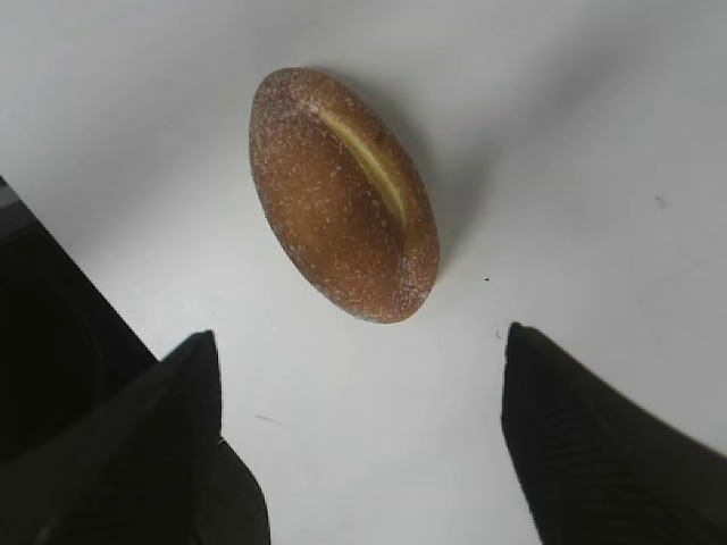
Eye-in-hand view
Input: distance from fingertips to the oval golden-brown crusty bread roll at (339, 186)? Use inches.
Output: 4.1
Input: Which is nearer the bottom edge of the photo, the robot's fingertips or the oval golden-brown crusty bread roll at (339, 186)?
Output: the robot's fingertips
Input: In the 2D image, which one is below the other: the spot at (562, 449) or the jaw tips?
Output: the spot at (562, 449)
